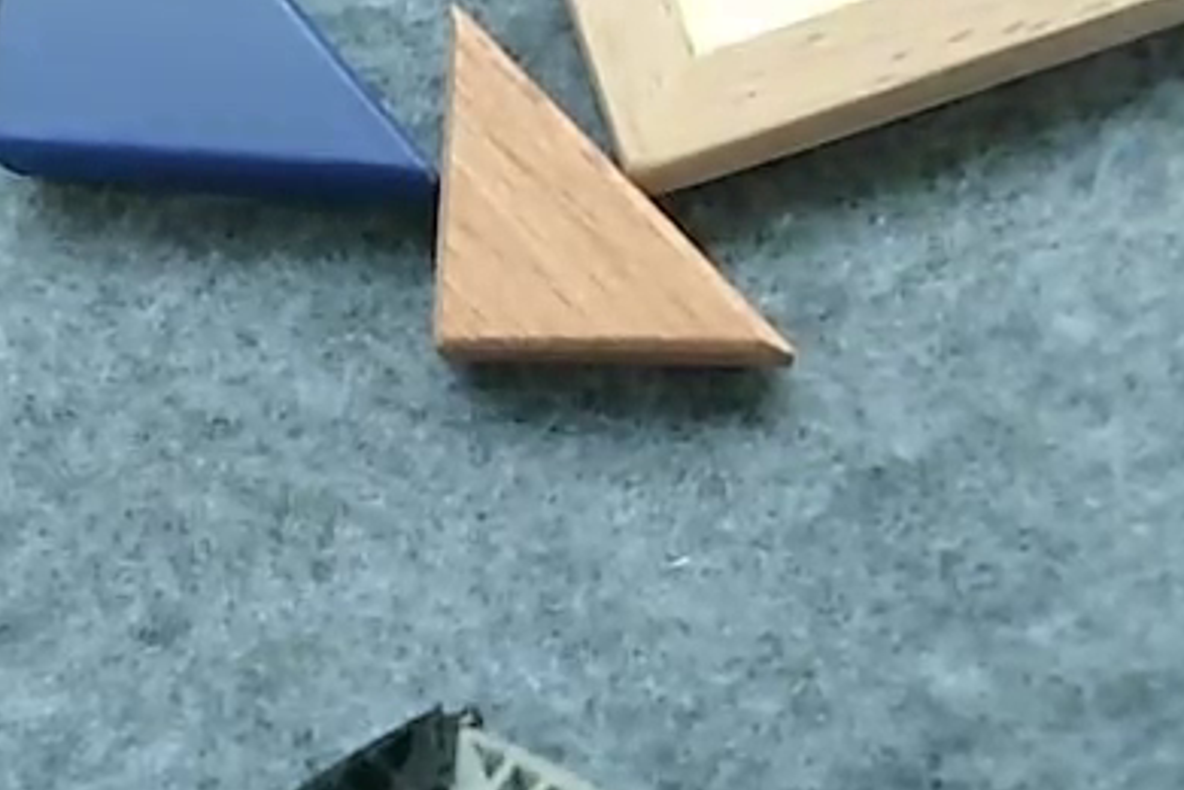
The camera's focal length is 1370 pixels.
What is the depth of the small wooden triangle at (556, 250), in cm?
13.0
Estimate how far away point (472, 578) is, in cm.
13.7
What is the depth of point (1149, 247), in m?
0.132
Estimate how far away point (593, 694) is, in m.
0.134
